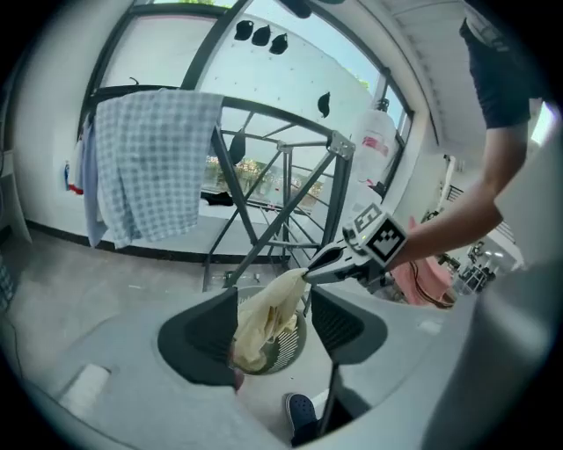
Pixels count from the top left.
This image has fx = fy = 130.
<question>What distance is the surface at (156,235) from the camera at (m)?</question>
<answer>0.238 m</answer>
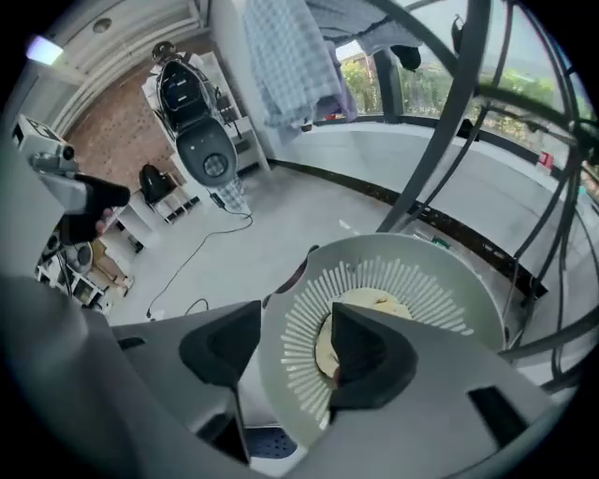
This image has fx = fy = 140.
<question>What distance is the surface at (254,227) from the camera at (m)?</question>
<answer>0.924 m</answer>
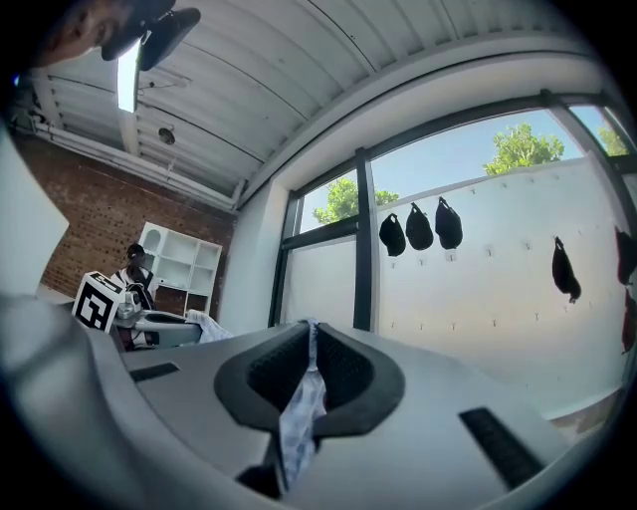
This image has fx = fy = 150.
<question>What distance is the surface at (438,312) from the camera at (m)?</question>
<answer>0.567 m</answer>
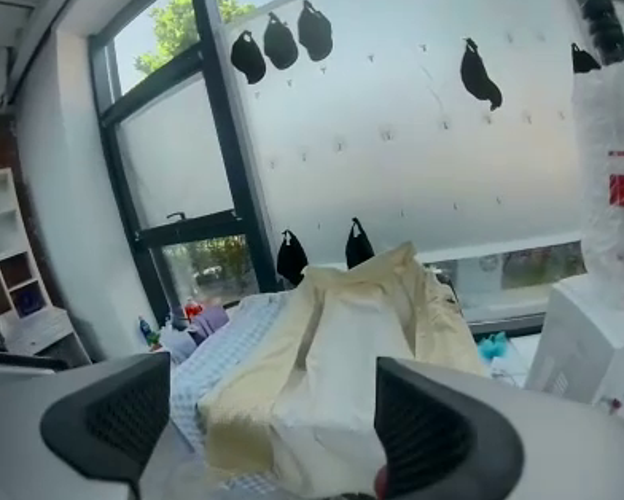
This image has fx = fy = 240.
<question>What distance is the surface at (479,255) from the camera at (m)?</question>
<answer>0.928 m</answer>
